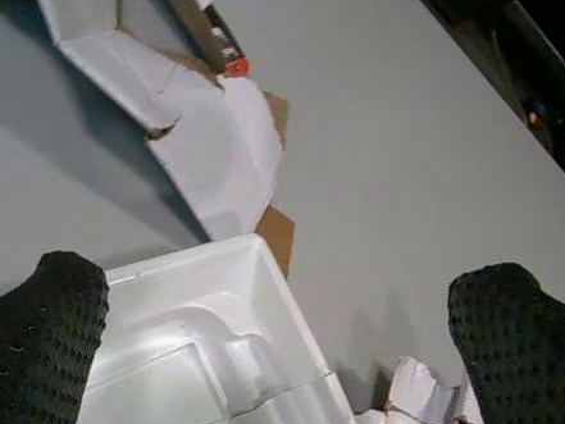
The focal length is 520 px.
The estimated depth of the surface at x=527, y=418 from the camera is 7.9 centimetres.
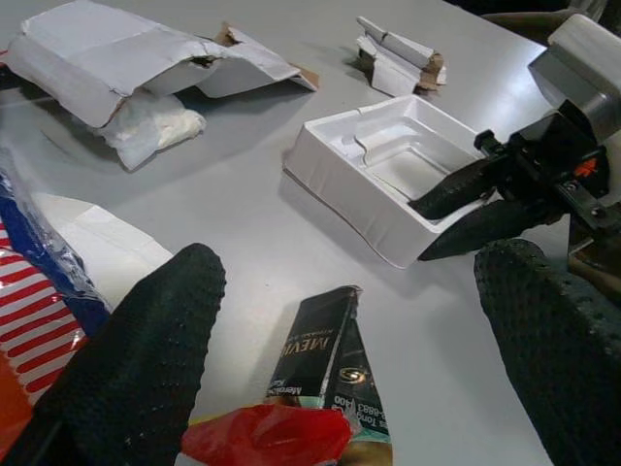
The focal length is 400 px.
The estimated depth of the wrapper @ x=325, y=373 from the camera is 12.5 centimetres.
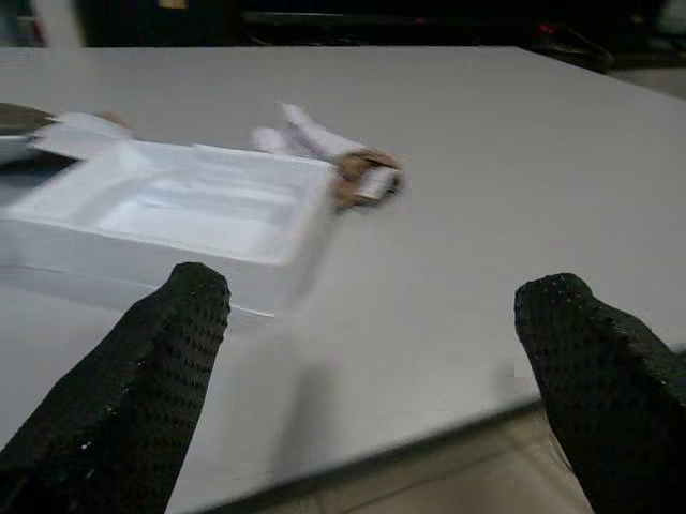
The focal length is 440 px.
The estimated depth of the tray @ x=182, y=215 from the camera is 27.2 centimetres.
